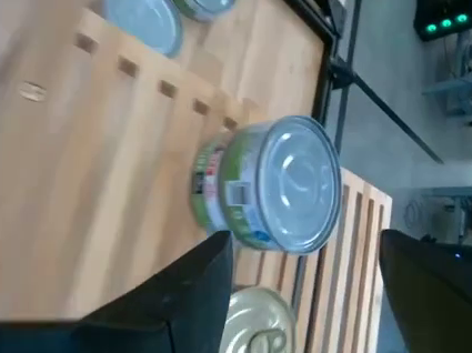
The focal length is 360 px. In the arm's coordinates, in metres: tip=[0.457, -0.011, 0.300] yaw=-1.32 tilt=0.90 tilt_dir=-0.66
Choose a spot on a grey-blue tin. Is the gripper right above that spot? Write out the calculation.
Grey-blue tin: pixel (271, 185)
Going straight down, the gripper lands at: (114, 248)
Error right in the picture ~ 0.059 m
Error up in the picture ~ 0.036 m
Picture right, in the arm's axes = (cos(yaw), sin(yaw)) = (cos(-1.32), sin(-1.32)) = (0.248, -0.969)
Picture up, in the arm's axes = (-sin(yaw), cos(yaw)) = (0.969, 0.248)
Move = error right * picture right + error up * picture up = 0.059 * (0.248, -0.969) + 0.036 * (0.969, 0.248) = (0.050, -0.048) m
Target = tip + move = (0.457, -0.011) + (0.050, -0.048) = (0.507, -0.059) m
Distance to move = sqrt(0.050**2 + (-0.048)**2) = 0.069 m
Lined up (within 0.02 m)? 0.069 >= 0.02, so no
